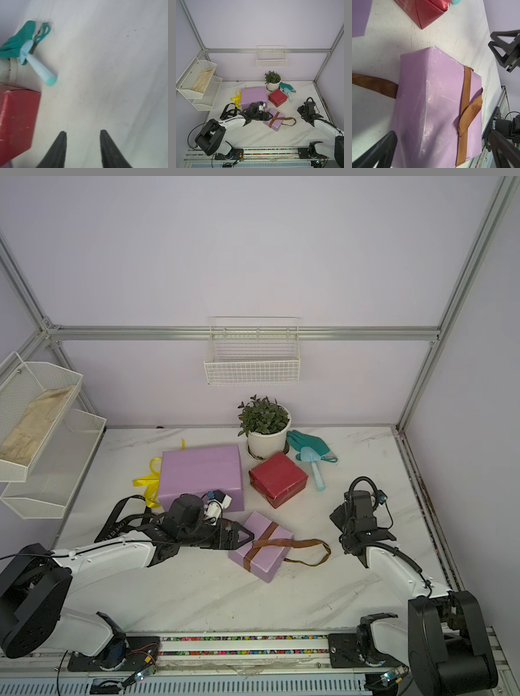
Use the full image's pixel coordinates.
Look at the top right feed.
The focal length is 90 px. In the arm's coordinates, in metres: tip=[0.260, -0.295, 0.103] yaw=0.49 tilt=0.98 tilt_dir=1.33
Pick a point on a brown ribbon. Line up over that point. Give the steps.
Brown ribbon: pixel (466, 90)
Going straight down, the gripper lands at: (440, 134)
Offset right in the image ≈ 0.046 m
Offset up in the image ≈ 0.049 m
Image right, in the arm's axes = (cos(yaw), sin(yaw)) = (cos(0.49), sin(0.49)) = (0.882, 0.471)
Image up, in the arm's axes = (-sin(yaw), cos(yaw)) = (-0.471, 0.882)
Move = offset right · image right + offset up · image up = 0.046 · (0.882, 0.471) + 0.049 · (-0.471, 0.882) = (0.017, 0.065) m
Goal = tip + move = (0.260, -0.295) + (0.017, 0.065) = (0.277, -0.230) m
Distance to move = √(0.017² + 0.065²) = 0.067 m
Lined up before moving (within 0.02 m)? 0.067 ≥ 0.02, so no
